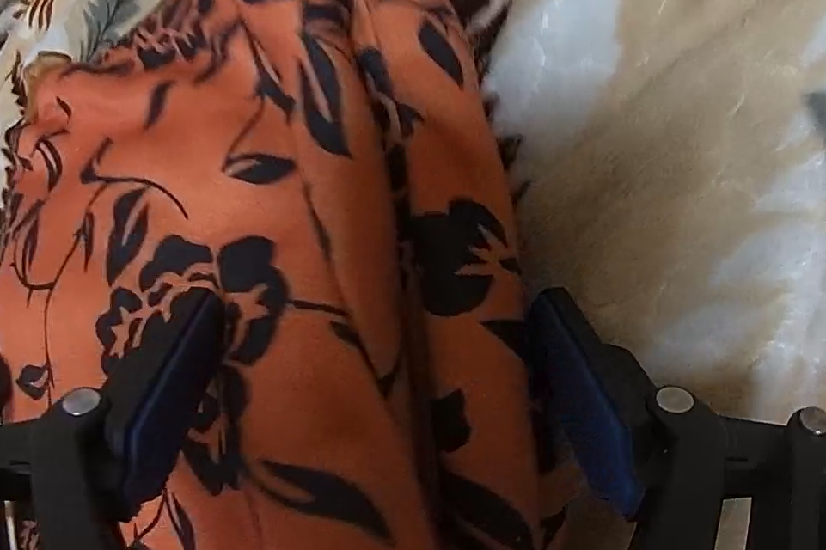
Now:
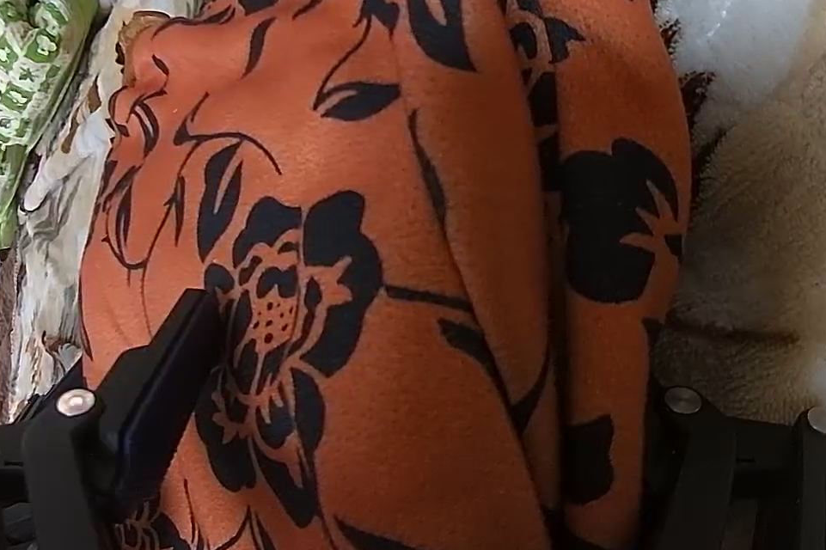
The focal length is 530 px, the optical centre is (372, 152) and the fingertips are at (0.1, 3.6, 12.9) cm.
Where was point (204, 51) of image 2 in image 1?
[106, 100]
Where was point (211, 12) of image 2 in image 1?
[111, 61]
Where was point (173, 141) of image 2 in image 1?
[79, 179]
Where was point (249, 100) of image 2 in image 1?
[154, 151]
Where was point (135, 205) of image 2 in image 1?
[40, 236]
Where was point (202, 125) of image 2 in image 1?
[108, 168]
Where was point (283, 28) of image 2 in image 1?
[183, 92]
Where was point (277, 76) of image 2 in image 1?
[181, 135]
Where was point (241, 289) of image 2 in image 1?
[152, 309]
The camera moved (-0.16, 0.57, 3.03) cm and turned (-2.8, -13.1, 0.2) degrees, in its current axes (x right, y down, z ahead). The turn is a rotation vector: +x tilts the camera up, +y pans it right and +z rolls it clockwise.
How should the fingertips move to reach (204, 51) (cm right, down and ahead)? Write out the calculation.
In image 1: (106, 100)
Lens distortion: too large to triangulate
Depth ~ 16.7 cm
Right of the camera ~ -5.6 cm
Down from the camera ~ -3.3 cm
From the fingertips = (right, down, depth) - fingertips = (-5.6, -3.3, 16.7) - (0.1, 3.6, 12.9) = (-5.7, -6.9, 3.8) cm
Between the fingers? no
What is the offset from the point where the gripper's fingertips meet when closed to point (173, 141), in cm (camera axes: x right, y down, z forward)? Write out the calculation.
In image 1: (79, 179)
Lens distortion: too large to triangulate
Depth ~ 16.1 cm
Right of the camera ~ -6.4 cm
Down from the camera ~ -0.3 cm
From the fingertips = (right, down, depth) - fingertips = (-6.4, -0.3, 16.1) - (0.1, 3.6, 12.9) = (-6.5, -3.9, 3.2) cm
Between the fingers? no
